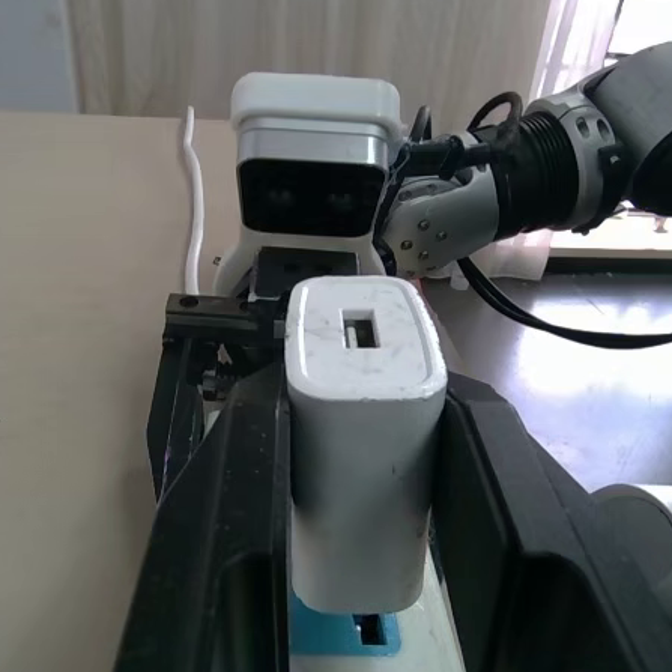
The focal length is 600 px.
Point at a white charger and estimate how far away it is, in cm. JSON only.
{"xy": [364, 357], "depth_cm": 8.6}
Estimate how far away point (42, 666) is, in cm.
15.6
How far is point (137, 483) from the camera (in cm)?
20.9
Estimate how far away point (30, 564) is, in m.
0.180
